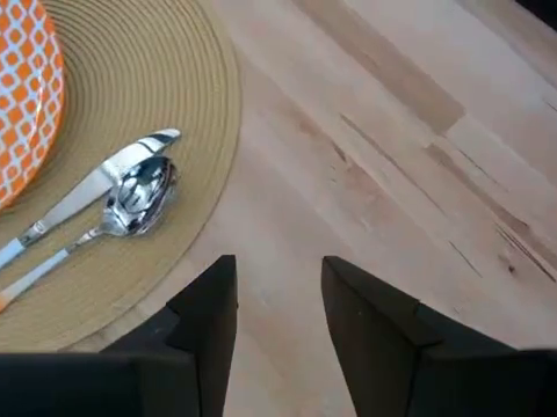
[request] Could you estimate how far the spot at pixel (33, 204) is from the camera?
Options: 251 millimetres | 380 millimetres | 575 millimetres
[reply] 251 millimetres
[request] Tell me the distance between the spot at pixel (1, 48) and the spot at pixel (205, 104).
Options: 148 millimetres | 244 millimetres
[reply] 148 millimetres
[request] How far into the scene is the spot at pixel (1, 48), counting from the camera?
Options: 357 millimetres | 174 millimetres | 249 millimetres
[reply] 249 millimetres
